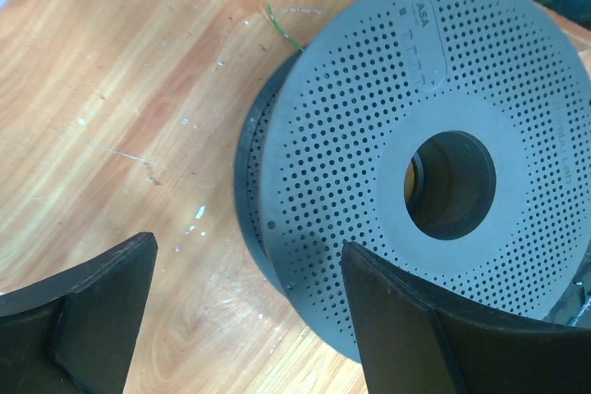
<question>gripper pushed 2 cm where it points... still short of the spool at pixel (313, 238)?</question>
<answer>Nope.</answer>
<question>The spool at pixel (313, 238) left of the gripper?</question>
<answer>Nope.</answer>
